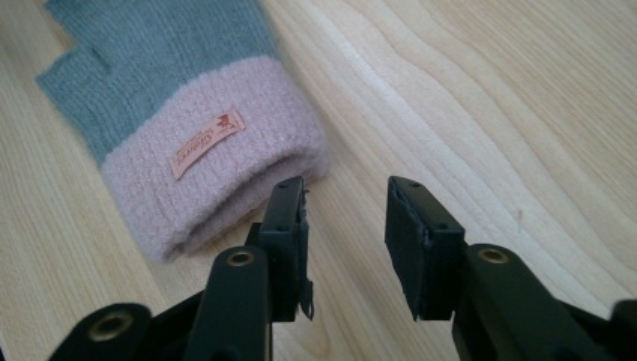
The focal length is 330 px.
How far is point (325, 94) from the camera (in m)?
0.162
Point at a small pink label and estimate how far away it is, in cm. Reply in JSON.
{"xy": [226, 124], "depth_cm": 11.9}
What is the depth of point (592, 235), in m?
0.139
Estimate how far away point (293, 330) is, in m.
0.137
